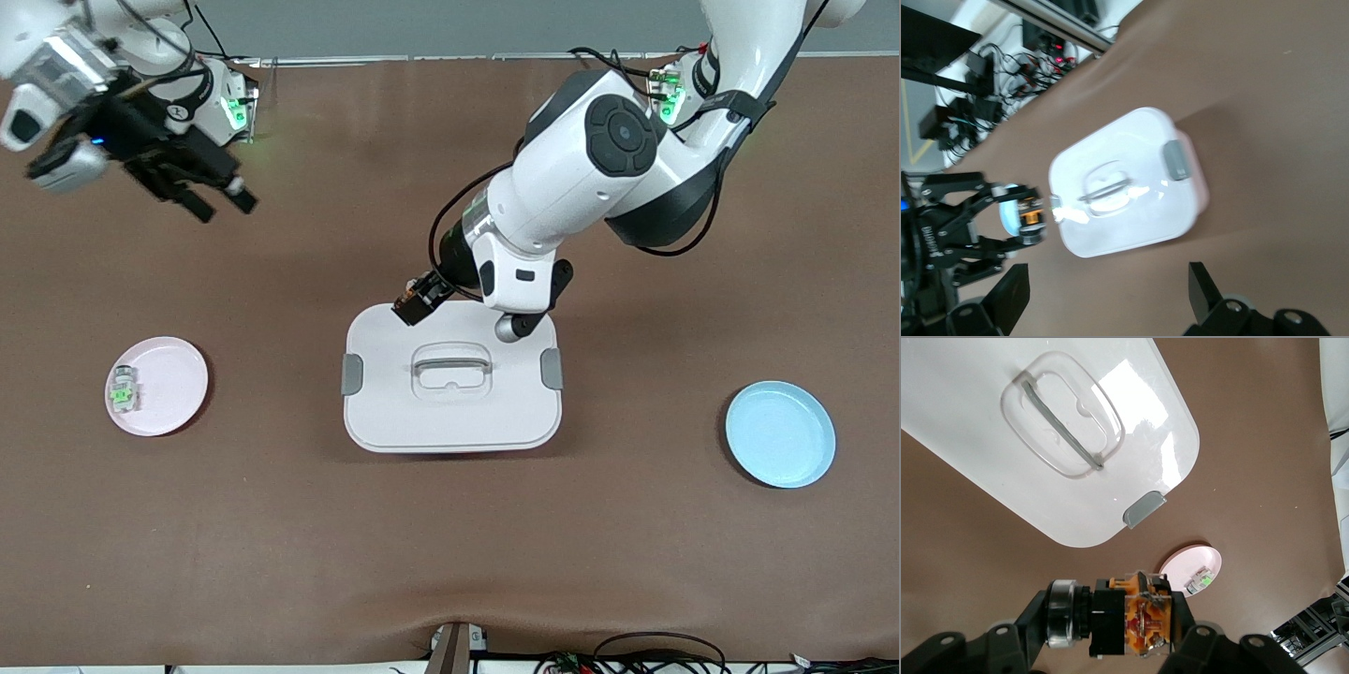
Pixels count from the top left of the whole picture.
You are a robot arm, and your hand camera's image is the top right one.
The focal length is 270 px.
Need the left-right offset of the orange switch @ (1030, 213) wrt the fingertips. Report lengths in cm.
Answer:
10.6 centimeters left
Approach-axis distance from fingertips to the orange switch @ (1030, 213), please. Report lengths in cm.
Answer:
17.1 centimeters
